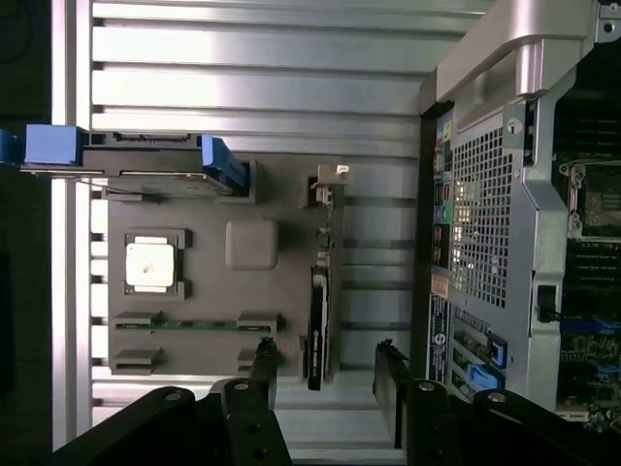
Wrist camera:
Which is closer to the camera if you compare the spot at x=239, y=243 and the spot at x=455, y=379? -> spot at x=239, y=243
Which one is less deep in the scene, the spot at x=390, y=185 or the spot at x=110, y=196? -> spot at x=110, y=196
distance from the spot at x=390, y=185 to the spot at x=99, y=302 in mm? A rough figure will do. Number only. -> 298
